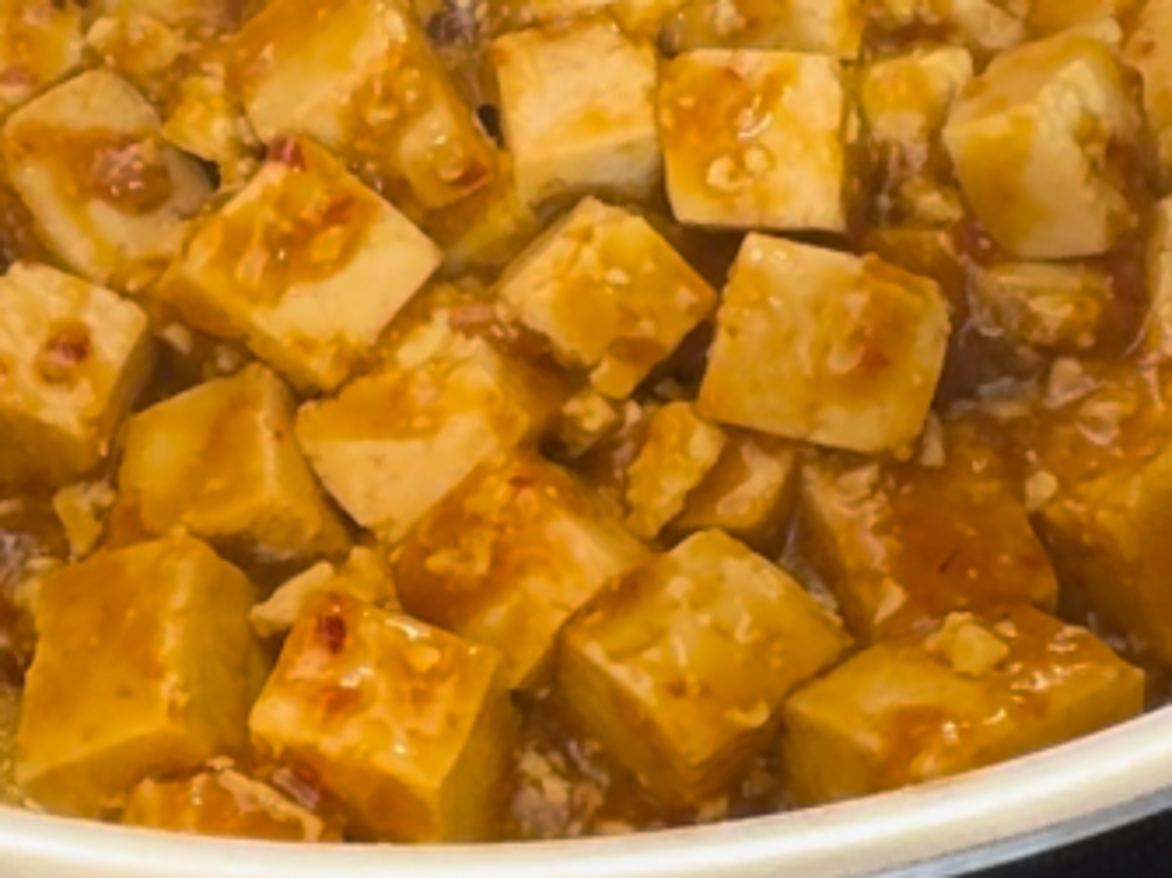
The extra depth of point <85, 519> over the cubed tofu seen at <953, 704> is 5.4 centimeters.
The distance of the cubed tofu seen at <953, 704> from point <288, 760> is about 5.7 centimeters.
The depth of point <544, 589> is 30.7 centimeters.
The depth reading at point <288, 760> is 28.5 centimeters.
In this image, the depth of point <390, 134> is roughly 34.4 centimeters.
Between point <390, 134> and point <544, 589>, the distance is 5.8 centimeters.
